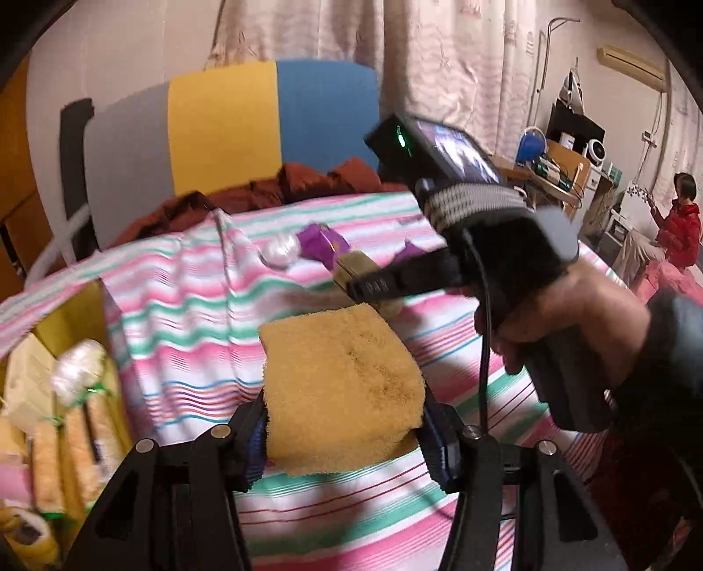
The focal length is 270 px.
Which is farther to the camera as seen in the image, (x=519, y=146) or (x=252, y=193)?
(x=519, y=146)

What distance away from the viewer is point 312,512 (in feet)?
0.419

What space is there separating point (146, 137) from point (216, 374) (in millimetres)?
908

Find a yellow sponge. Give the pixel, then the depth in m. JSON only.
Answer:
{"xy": [338, 387], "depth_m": 0.100}

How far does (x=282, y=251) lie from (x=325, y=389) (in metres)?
0.206

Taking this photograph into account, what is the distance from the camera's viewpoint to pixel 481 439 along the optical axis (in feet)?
0.223

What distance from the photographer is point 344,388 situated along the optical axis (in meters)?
0.099

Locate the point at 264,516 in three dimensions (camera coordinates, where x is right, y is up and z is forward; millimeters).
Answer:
(-48, -124, 119)

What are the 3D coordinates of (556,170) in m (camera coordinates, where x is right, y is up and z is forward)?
(1.357, 0.873, 1.172)

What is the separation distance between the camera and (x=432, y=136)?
11.2 cm

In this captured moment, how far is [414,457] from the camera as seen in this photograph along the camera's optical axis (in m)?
0.162

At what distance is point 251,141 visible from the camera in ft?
2.370

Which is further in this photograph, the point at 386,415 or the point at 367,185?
the point at 367,185

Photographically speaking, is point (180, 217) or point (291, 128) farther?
point (291, 128)

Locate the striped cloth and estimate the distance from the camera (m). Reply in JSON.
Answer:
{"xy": [185, 308], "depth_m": 0.241}

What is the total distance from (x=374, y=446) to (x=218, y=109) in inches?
38.04

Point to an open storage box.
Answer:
(84,316)

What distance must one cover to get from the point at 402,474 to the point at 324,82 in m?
1.055

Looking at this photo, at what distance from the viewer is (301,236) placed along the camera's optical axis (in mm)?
298

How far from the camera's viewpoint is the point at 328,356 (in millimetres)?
111
